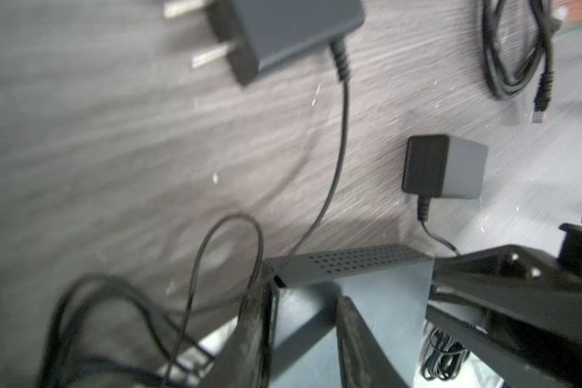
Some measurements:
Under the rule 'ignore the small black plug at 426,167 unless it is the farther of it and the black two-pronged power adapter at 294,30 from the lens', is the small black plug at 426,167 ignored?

no

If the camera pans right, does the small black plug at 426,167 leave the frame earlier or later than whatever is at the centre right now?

later

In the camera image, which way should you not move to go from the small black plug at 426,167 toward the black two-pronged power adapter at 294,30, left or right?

right

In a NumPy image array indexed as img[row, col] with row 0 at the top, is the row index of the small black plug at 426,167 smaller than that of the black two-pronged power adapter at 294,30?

no

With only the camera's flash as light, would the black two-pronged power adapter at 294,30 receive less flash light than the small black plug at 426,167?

no

